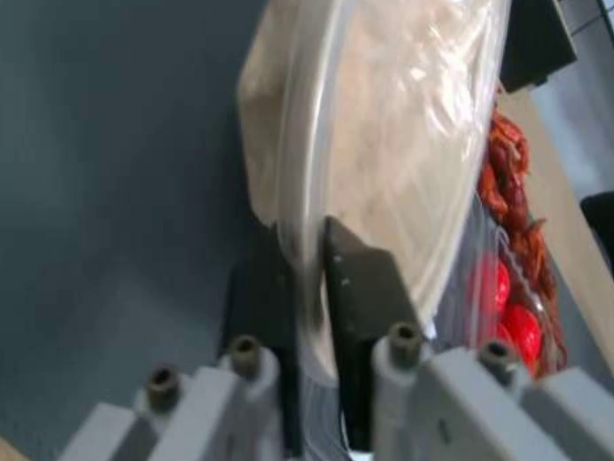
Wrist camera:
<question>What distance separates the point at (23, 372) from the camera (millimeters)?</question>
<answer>approximately 110 mm</answer>
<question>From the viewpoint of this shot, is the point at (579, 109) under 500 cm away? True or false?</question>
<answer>true</answer>
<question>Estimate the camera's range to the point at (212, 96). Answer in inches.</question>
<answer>approximately 7.2 in</answer>
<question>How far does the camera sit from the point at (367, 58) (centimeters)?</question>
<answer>approximately 17.6 cm</answer>
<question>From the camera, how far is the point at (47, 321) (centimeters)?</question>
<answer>approximately 11.7 cm</answer>
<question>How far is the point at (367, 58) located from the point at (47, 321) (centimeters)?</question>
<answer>approximately 13.5 cm</answer>
